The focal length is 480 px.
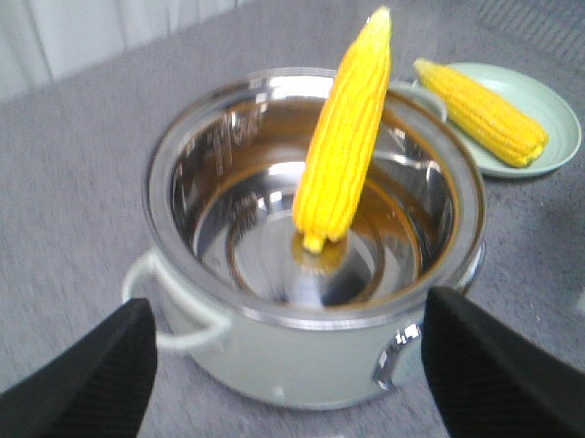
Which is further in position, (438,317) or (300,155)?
(300,155)

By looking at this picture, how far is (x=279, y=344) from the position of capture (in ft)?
0.936

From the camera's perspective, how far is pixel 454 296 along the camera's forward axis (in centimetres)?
11.9

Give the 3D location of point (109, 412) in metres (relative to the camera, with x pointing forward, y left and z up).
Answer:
(0.093, 0.035, -0.037)

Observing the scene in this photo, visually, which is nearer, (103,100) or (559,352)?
(559,352)

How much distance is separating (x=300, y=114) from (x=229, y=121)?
2.44 inches

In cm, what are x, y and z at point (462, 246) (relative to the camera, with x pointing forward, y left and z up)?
(29.8, -10.4, -1.6)

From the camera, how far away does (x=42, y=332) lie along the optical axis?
1.311ft

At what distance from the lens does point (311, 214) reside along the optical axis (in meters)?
0.386

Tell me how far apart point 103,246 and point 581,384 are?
43.6 centimetres

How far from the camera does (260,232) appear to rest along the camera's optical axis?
0.452 meters

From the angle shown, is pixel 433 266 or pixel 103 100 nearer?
pixel 433 266

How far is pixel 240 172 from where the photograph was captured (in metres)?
0.427

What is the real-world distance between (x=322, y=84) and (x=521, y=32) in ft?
1.581

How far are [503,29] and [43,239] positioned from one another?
680mm

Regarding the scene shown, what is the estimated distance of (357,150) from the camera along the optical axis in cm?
36.6

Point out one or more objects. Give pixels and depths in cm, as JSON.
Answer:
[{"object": "pot", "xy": [309, 352], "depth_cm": 28.8}]

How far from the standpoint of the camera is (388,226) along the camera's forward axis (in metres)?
0.432
